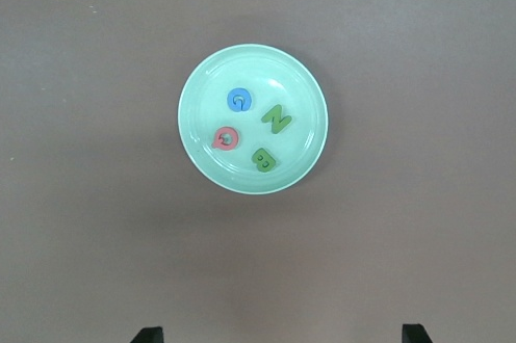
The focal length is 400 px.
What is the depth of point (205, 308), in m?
0.64
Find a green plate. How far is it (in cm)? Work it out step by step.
Pixel: (253, 119)
Opposite edges: (178, 119), (327, 119)
Size in the image = 327 - 178 = 149 px
Actual size ≈ 19.7 cm
Distance = focal length * actual size / size in the image = 400 * 19.7 / 149 = 52.9 cm
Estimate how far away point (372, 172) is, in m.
0.57
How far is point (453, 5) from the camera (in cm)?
50.9
